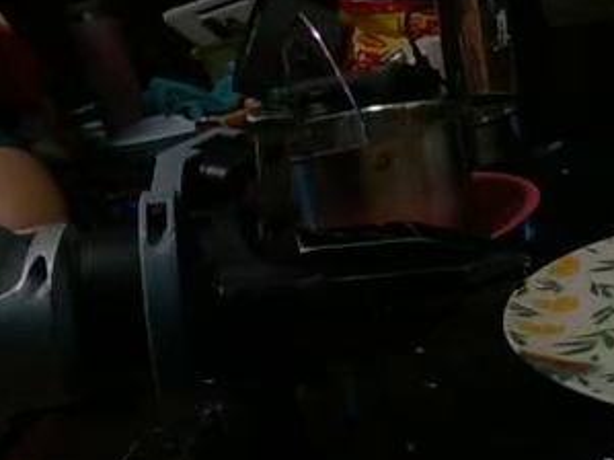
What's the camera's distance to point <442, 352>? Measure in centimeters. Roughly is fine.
33 cm
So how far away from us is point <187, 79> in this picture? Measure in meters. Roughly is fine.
1.21 m
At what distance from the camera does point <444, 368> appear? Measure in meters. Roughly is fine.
0.31 m
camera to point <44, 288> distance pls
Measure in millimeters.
226 mm
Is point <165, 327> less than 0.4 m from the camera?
Yes
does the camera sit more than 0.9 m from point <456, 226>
No
